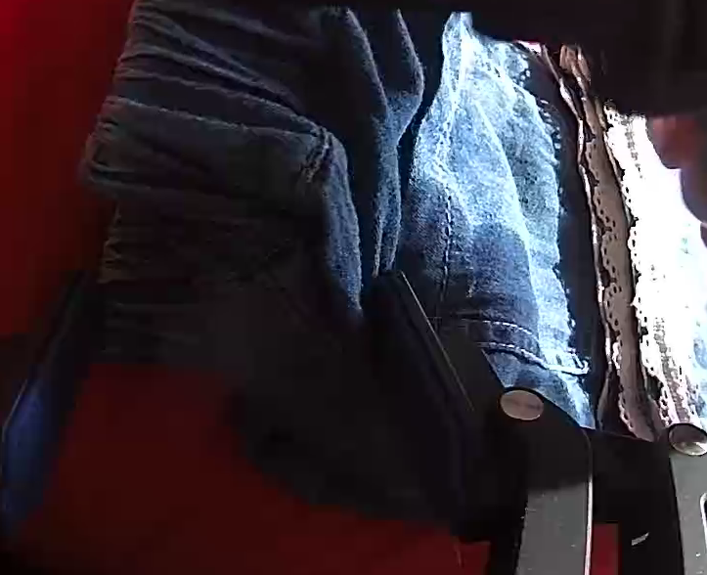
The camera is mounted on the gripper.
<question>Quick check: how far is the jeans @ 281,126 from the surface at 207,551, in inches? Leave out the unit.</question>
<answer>3.3</answer>
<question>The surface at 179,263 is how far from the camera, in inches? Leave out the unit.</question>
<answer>4.0</answer>
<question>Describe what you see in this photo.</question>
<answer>Folded or bunched denim and other fabric items sit close together, with dark blue denim on the left, lighter blue denim in the middle and white lacy fabric on the right. Dark gripper parts reach in from the bottom, and there is a deep red surface to the left and below. The right side is brightly lit while much of the rest is in shadow.</answer>
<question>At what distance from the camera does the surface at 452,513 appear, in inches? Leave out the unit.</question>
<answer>3.0</answer>
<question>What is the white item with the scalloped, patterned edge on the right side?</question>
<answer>It looks like a piece of white fabric or clothing with lace trim.</answer>
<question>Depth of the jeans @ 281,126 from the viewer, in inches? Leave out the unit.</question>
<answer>3.7</answer>
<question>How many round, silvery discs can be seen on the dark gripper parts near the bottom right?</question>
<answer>There are two round, silvery discs.</answer>
